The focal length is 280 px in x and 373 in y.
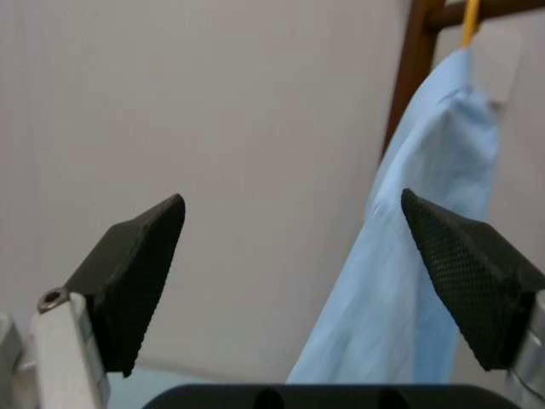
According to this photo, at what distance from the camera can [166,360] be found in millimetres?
664

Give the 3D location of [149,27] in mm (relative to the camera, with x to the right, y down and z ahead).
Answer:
(-231, -256, 524)

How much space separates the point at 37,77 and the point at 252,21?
0.436 m

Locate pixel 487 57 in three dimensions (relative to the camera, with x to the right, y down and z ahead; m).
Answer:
(0.421, -0.216, 0.529)

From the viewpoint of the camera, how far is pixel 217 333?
2.115ft

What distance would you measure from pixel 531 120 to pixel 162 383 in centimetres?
87.4

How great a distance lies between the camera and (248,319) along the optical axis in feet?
2.077

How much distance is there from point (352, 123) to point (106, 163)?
19.92 inches

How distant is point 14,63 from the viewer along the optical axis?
539 millimetres

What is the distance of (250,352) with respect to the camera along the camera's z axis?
653 millimetres

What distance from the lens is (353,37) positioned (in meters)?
0.520

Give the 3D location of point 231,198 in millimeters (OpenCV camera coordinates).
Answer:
(-81, -13, 573)

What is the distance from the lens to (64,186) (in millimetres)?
580

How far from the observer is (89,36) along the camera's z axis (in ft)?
1.740

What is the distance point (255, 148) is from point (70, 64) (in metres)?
0.386

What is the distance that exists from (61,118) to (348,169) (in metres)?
0.587

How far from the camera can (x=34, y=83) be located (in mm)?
544

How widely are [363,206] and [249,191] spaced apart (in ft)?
0.783
